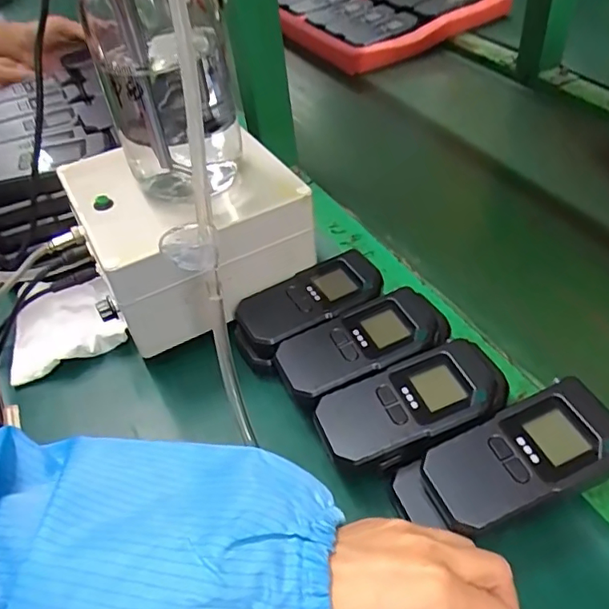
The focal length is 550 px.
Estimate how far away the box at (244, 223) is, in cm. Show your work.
Edges: (103, 279), (308, 185)
Actual span ~ 18.5 cm
Span in the image = sqrt((308 - 103)**2 + (279 - 185)**2) = 226 px
Distance = focal length * actual span / span in the image = 550 * 18.5 / 226 = 45.0 cm
